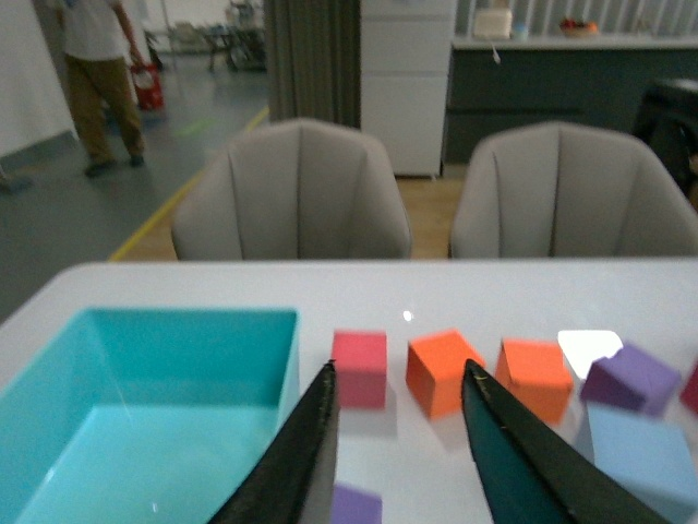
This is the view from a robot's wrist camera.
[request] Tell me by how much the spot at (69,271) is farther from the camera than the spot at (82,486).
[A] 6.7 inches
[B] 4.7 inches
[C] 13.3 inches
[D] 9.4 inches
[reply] C
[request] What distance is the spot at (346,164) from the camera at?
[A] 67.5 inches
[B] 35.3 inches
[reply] B
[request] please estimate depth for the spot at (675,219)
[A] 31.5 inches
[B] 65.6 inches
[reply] A
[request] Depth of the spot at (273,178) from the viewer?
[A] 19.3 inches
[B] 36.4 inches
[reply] B
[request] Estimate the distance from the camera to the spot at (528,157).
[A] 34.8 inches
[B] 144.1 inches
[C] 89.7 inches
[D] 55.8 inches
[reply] A
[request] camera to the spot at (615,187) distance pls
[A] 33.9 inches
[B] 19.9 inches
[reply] A
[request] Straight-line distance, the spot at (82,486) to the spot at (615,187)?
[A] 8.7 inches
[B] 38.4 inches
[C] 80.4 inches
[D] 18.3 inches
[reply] B
